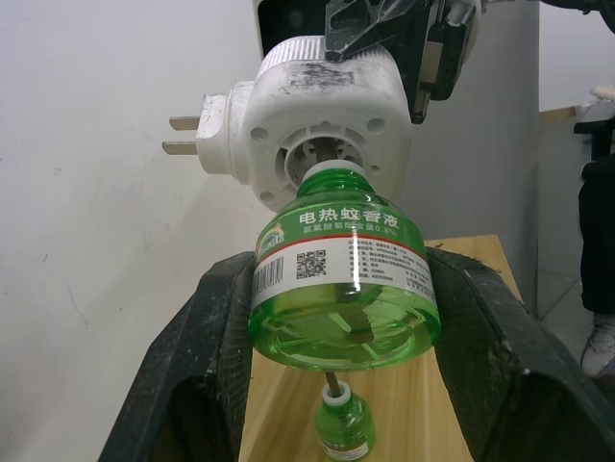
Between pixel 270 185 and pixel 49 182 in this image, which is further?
pixel 49 182

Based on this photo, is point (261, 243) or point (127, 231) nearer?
point (261, 243)

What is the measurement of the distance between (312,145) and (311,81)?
18 millimetres

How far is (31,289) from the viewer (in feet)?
0.822

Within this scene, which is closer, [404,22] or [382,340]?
[382,340]

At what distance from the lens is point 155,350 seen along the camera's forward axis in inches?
2.51

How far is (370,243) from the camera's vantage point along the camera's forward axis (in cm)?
7.5

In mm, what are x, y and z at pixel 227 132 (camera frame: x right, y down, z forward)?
(-24, -29, 113)

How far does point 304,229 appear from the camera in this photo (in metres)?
0.078

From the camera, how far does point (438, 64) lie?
133 mm

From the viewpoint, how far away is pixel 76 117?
30.4 cm

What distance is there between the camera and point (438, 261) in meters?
0.084

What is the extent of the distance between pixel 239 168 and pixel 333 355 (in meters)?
0.062

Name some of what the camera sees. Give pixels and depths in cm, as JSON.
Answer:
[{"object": "heater", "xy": [331, 130], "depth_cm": 10.6}, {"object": "bottle", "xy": [340, 290], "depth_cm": 6.9}]

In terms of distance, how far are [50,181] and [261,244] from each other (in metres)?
0.261

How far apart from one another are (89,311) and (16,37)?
0.204m

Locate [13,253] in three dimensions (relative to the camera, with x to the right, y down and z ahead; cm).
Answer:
(-19.0, 1.5, 24.4)

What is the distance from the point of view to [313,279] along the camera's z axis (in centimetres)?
7.1
